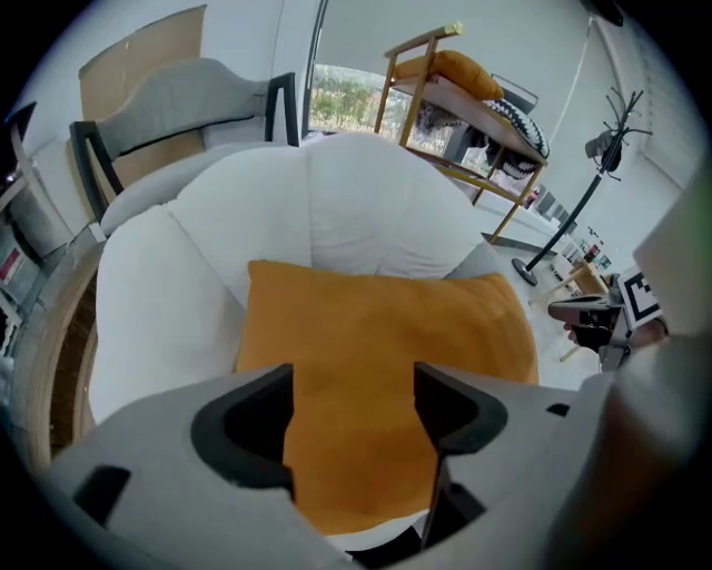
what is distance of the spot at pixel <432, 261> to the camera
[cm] I'd estimate 37.0 centimetres.
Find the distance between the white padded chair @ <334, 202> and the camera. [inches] Estimated at 11.7 inches.
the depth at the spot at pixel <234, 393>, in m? It's about 0.048 metres away.
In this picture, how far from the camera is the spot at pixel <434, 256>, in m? The depth is 0.367 metres.
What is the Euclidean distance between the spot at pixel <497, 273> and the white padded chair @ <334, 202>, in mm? I'd say 410 millimetres.
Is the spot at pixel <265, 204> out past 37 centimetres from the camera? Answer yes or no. no
